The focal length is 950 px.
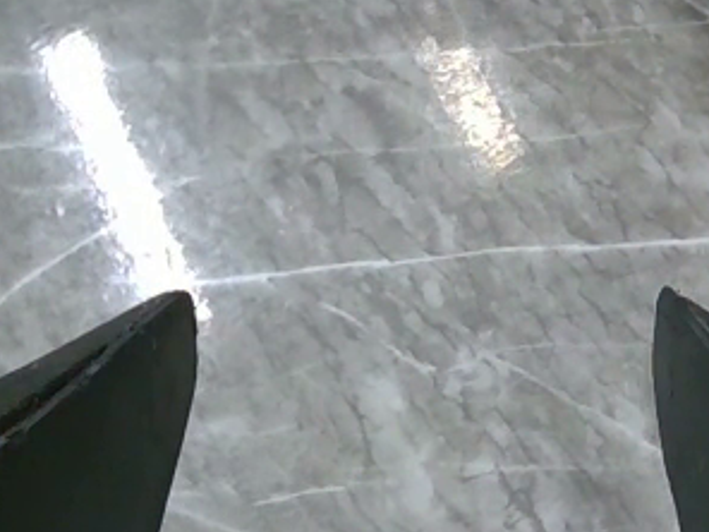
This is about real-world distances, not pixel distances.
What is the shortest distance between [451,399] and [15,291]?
160 millimetres

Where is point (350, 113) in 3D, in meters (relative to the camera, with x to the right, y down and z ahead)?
(-0.001, -0.055, 0.341)

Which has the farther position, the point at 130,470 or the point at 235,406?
the point at 235,406

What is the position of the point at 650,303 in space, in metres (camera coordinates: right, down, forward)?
(0.103, 0.013, 0.322)

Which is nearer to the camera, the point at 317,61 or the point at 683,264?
the point at 683,264

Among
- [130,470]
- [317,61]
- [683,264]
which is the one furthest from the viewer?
[317,61]

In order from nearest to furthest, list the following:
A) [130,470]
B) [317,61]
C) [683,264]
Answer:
[130,470], [683,264], [317,61]

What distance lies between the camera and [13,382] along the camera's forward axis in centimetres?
11.0

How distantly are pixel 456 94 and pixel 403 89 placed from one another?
0.063 feet

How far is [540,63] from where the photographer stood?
33.4 centimetres

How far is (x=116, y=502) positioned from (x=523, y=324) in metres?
0.22

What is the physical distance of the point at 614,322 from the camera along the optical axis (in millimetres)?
323

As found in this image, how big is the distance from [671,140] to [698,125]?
0.43 inches

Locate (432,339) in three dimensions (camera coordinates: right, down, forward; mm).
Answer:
(28, 25, 330)

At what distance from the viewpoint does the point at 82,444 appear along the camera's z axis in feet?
0.36

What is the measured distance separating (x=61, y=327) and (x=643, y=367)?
0.673 feet

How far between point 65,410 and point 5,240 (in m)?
0.27

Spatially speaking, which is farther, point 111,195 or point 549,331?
point 111,195

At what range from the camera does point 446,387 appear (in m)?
0.33

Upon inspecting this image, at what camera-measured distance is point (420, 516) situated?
32.5 cm

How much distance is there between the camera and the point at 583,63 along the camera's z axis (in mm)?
332

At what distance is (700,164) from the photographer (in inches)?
12.75

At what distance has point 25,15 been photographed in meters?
0.36
